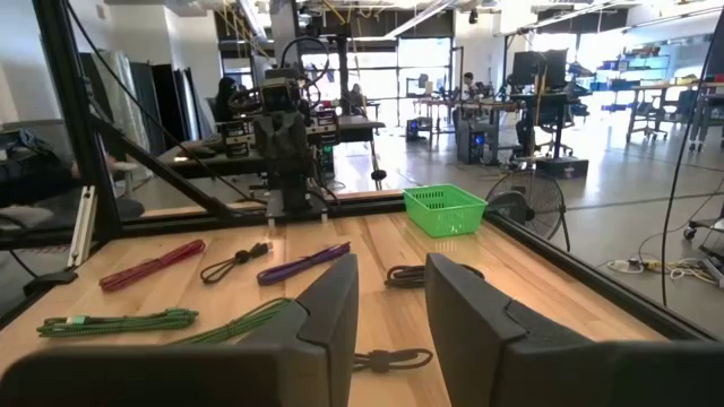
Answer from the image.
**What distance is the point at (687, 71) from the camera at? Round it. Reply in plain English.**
The camera is 4.7 m from the point at (687, 71).

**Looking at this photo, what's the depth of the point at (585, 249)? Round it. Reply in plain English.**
2.5 m or so.

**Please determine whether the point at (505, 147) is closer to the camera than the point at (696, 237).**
no

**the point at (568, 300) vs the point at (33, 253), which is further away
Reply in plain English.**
The point at (33, 253) is further.

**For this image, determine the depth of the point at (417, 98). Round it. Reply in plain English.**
Somewhere near 5.0 m.

